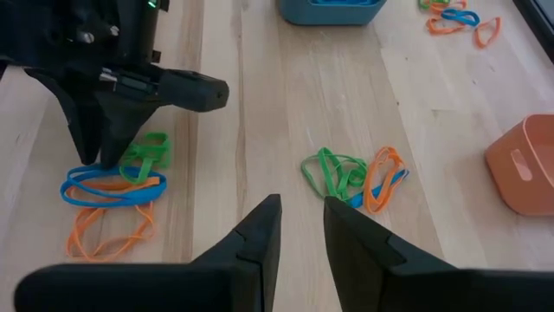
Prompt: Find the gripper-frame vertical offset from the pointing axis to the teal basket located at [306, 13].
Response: Up by 10.1 cm.

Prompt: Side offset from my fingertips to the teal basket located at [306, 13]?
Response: Right by 2.5 cm.

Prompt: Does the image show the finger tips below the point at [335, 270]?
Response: No.

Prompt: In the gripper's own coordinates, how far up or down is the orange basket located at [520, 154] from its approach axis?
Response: Down by 4.1 cm.

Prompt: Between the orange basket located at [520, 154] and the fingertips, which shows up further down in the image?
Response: The fingertips.

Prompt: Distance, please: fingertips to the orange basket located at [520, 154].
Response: About 29.1 cm.

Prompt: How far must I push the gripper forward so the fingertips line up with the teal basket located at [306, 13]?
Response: About 29.3 cm.

